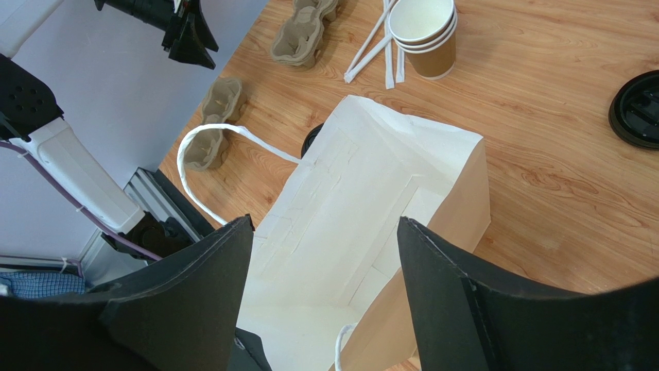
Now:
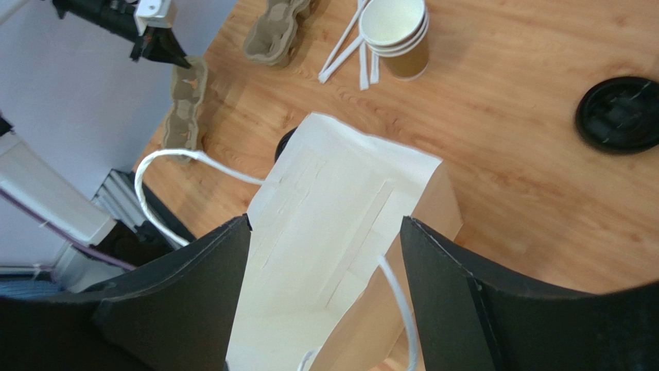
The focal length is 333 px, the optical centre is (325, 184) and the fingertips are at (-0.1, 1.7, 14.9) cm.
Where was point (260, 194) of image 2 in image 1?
[296, 174]
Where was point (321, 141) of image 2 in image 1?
[354, 126]
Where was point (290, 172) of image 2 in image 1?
[324, 154]
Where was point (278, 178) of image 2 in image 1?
[314, 158]
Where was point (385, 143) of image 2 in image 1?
[424, 121]
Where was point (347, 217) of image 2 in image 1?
[374, 209]
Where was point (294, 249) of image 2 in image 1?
[323, 236]
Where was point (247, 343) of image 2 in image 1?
[278, 325]
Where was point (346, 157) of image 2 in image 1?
[377, 145]
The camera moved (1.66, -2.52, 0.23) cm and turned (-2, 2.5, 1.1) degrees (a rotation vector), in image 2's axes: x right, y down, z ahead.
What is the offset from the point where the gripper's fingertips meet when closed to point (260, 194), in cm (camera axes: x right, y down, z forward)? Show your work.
In image 1: (296, 174)
Lens distortion: small
Corrected for the turn = (296, 174) rotated by (2, -2.5, -1.1) degrees = (281, 163)
Disparity in y = 163 - 194 = -31 px
Pixels from centre = 163 - 184 = -21 px
Depth = (focal length * move down - pixels from centre * move ahead) / disparity = (333 * (-2.52) - (-21) * 0.23) / (-31) = (-839.16 - (-4.83)) / (-31) = -834.33 / (-31) = 26.9 cm
Right of the camera = (x - centre x) * depth / focal length = (260 - 325) * 26.9 / 333 = -5.3 cm
Down from the camera = (y - centre y) * depth / focal length = (194 - 184) * 26.9 / 333 = 0.8 cm
Offset = (right, down, depth) - fingertips = (-5.3, 0.8, 26.9) - (-0.1, 1.7, 14.9) = (-5.2, -0.9, 12.0) cm
Between the fingers? no
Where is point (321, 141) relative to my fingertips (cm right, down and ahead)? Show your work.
In image 1: (354, 126)
Lens distortion: small
Corrected for the turn = (354, 126) rotated by (2, -2.5, -1.1) degrees = (338, 114)
Disparity in y = 114 - 141 = -27 px
Pixels from centre = 114 - 184 = -70 px
Depth = (focal length * move down - pixels from centre * move ahead) / disparity = (333 * (-2.52) - (-70) * 0.23) / (-27) = (-839.16 - (-16.1)) / (-27) = -823.06 / (-27) = 30.5 cm
Right of the camera = (x - centre x) * depth / focal length = (321 - 325) * 30.5 / 333 = -0.4 cm
Down from the camera = (y - centre y) * depth / focal length = (141 - 184) * 30.5 / 333 = -3.9 cm
Offset = (right, down, depth) - fingertips = (-0.4, -3.9, 30.5) - (-0.1, 1.7, 14.9) = (-0.3, -5.6, 15.6) cm
Between the fingers? no
